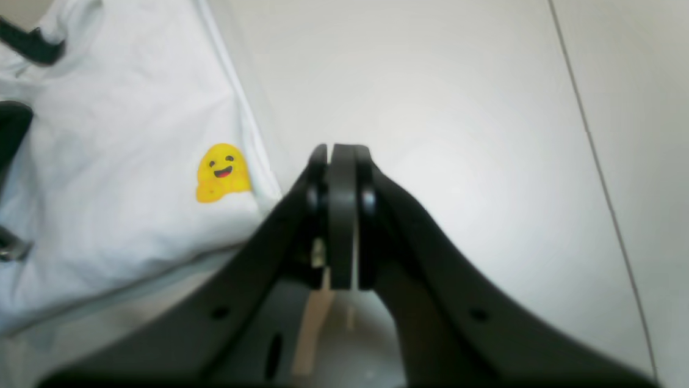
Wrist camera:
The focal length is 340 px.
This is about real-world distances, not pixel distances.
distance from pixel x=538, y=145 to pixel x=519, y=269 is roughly 8 cm
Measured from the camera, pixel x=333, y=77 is 25 cm away.
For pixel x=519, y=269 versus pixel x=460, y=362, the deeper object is pixel x=519, y=269.
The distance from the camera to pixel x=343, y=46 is 25 cm.
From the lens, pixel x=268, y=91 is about 25 cm away.
